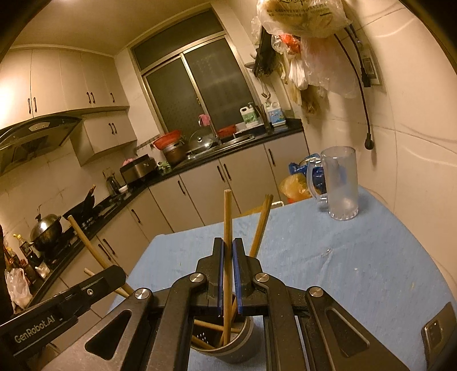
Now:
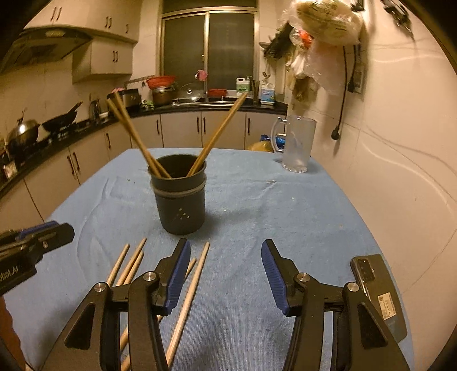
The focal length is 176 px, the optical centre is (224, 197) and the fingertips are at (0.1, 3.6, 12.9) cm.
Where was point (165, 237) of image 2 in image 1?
[223, 367]
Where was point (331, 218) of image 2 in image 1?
[402, 280]
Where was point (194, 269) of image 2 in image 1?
out of view
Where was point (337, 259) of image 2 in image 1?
[409, 335]
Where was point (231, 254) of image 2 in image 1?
out of view
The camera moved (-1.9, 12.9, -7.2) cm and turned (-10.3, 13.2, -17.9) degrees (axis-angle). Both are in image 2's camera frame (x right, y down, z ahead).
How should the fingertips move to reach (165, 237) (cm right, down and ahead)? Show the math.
Same point in image 1: (223, 367)
Lens distortion: too large to triangulate
Estimated depth ≈ 25.5 cm
Right of the camera ≈ -9.1 cm
Down from the camera ≈ 6.2 cm
Offset = (right, down, depth) - fingertips = (-9.1, 6.2, 25.5) - (0.1, 3.6, 12.9) = (-9.2, 2.6, 12.6) cm
Between the fingers? no
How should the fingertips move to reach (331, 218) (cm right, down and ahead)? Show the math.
Same point in image 1: (402, 280)
Lens distortion: too large to triangulate
Estimated depth ≈ 29.5 cm
Right of the camera ≈ 20.9 cm
Down from the camera ≈ 4.2 cm
Offset = (right, down, depth) - fingertips = (20.9, 4.2, 29.5) - (0.1, 3.6, 12.9) = (20.8, 0.6, 16.6) cm
Between the fingers? no
